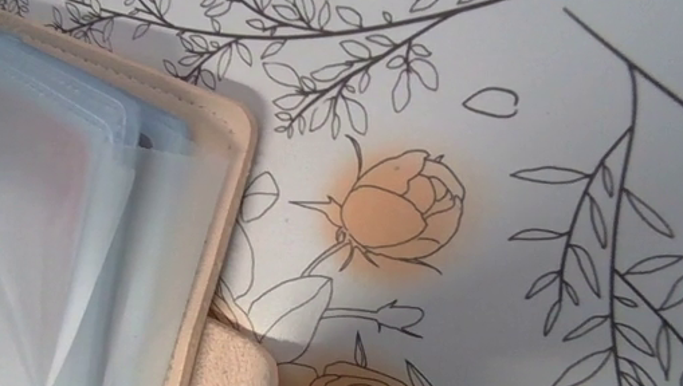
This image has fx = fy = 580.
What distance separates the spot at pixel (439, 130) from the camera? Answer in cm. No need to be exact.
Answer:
The depth is 8 centimetres.
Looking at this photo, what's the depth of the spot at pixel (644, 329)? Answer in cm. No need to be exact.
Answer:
I'd say 8 centimetres.
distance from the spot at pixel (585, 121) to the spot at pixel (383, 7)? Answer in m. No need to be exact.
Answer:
~0.03 metres
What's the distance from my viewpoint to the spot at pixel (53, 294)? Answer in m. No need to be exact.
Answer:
Roughly 0.11 metres.
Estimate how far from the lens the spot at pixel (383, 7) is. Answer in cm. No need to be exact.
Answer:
It's 8 centimetres away.
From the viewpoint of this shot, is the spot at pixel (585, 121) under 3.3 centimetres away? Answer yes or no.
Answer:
No
